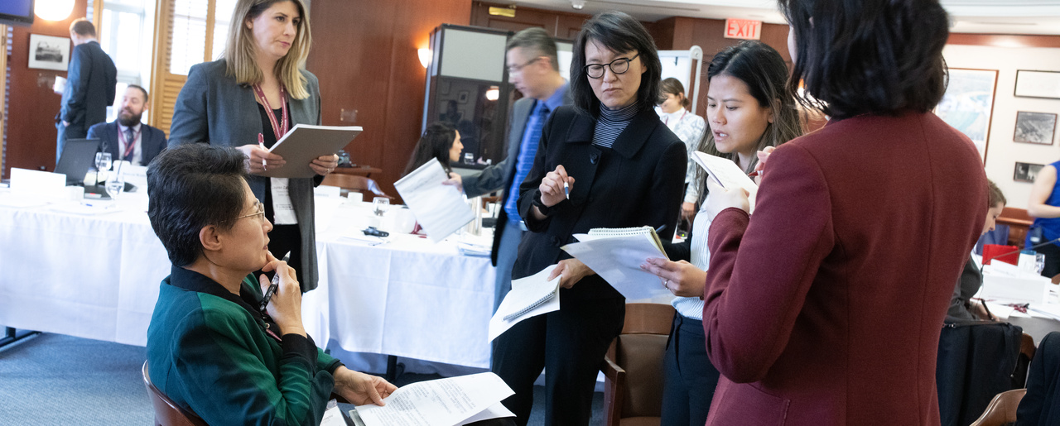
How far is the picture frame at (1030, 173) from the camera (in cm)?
850.0
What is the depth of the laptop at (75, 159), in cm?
405.9
